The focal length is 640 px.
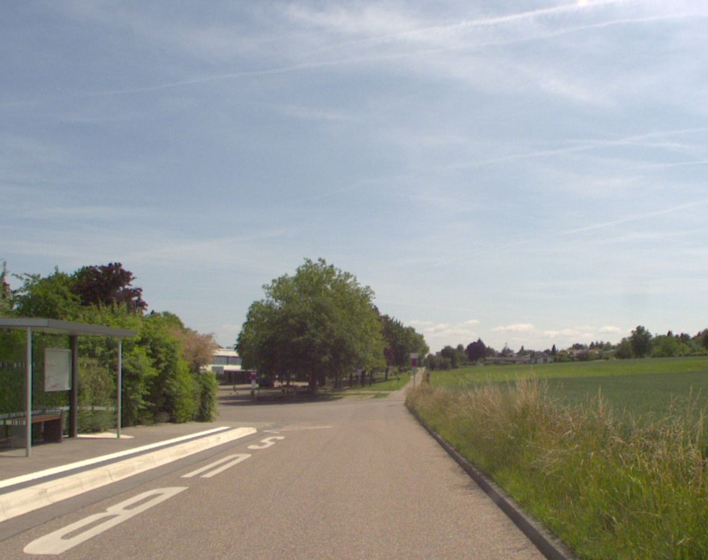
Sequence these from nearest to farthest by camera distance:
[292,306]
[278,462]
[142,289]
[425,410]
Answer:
[278,462], [425,410], [142,289], [292,306]

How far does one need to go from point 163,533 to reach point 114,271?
63.2 meters

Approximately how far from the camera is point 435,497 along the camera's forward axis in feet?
27.0

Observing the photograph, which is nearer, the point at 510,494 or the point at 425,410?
the point at 510,494

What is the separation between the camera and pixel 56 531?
21.7ft

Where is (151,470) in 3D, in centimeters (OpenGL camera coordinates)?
(-371, -346, -1156)

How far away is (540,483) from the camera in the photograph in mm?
6976

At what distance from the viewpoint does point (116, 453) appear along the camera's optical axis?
12.5m

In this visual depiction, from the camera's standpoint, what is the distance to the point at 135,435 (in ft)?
53.8

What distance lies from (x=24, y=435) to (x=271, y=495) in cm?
576

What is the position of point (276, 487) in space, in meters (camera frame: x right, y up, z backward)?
(-1.18, -3.10, -9.43)

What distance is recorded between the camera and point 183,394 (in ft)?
80.4

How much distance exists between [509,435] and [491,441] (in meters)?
1.38

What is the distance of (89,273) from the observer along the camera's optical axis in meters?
62.3

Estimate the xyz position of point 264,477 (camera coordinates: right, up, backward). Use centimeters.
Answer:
(-150, -328, -1048)

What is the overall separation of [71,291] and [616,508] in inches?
2629

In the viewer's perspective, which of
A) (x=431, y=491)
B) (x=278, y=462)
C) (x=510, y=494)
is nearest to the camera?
(x=510, y=494)

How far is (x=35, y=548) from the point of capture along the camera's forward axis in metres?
5.89

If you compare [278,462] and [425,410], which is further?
[425,410]

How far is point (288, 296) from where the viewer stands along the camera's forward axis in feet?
264

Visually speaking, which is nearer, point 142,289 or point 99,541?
point 99,541

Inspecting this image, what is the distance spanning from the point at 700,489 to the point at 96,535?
5671 millimetres

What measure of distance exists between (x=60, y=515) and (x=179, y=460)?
577 centimetres
